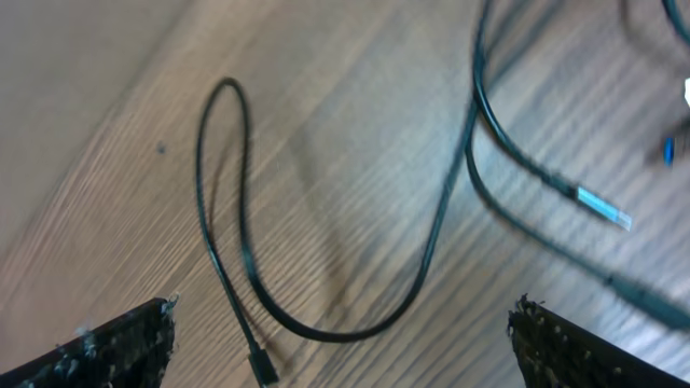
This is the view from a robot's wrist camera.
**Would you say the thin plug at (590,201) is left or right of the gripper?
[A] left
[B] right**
B

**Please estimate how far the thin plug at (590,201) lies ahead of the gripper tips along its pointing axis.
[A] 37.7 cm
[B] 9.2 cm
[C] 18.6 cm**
B

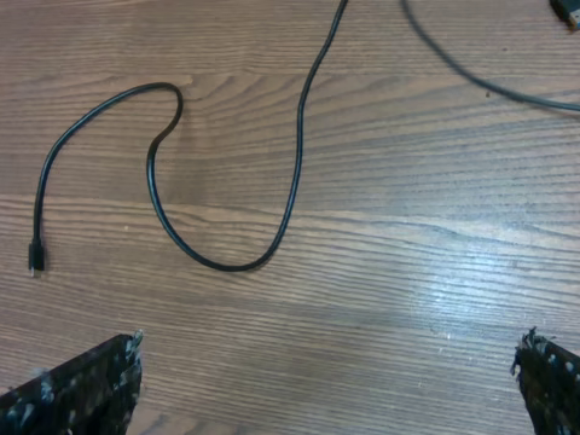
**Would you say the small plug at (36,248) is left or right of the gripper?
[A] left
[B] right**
A

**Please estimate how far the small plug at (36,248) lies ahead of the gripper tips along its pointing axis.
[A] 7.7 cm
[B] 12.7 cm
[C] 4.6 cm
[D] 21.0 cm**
D

